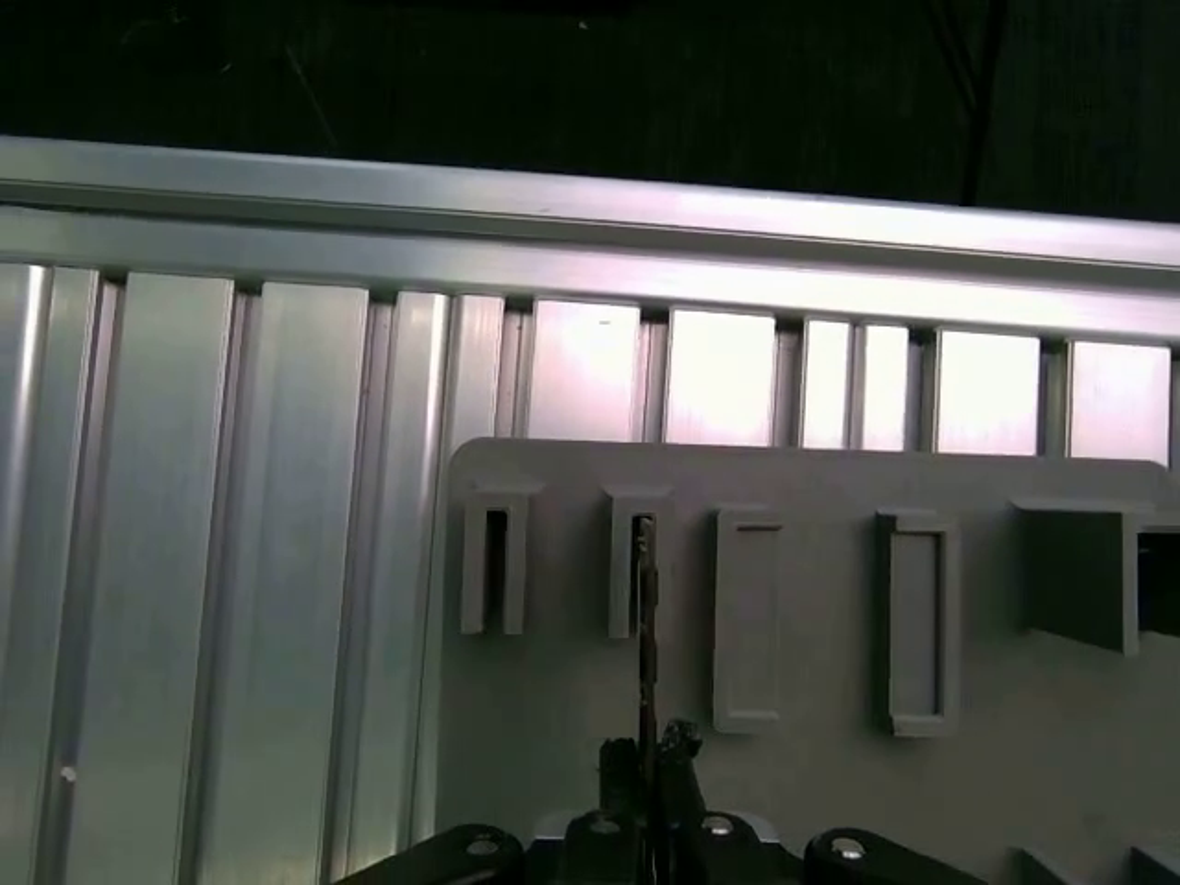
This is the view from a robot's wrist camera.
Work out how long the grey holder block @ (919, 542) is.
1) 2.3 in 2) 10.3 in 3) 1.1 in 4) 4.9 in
1)
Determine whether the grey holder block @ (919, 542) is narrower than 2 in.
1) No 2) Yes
2)
